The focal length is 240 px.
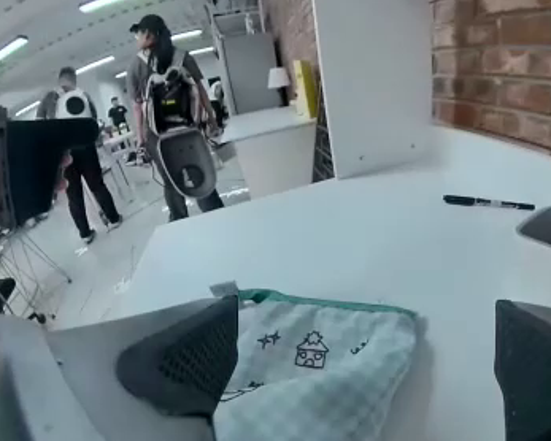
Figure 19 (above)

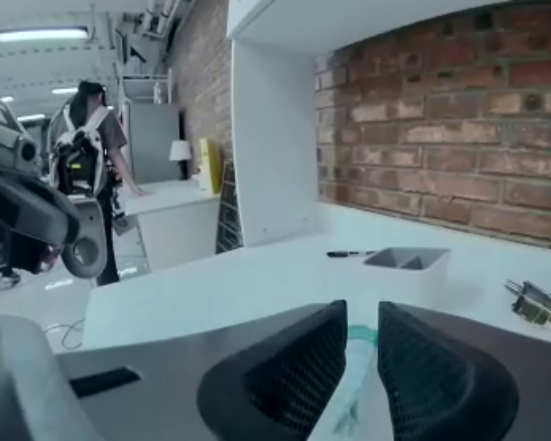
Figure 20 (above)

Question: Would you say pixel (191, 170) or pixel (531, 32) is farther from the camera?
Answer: pixel (191, 170)

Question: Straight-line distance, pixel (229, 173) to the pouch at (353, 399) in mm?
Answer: 1211

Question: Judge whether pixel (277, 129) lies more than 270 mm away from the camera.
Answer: Yes

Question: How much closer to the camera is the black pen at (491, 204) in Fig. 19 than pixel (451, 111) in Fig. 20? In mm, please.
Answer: 116

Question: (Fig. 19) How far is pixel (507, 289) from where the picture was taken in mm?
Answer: 153

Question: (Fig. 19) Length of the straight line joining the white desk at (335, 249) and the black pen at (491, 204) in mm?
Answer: 240

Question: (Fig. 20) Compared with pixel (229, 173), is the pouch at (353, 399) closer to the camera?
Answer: Yes

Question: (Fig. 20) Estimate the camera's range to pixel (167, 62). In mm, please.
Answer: 3298

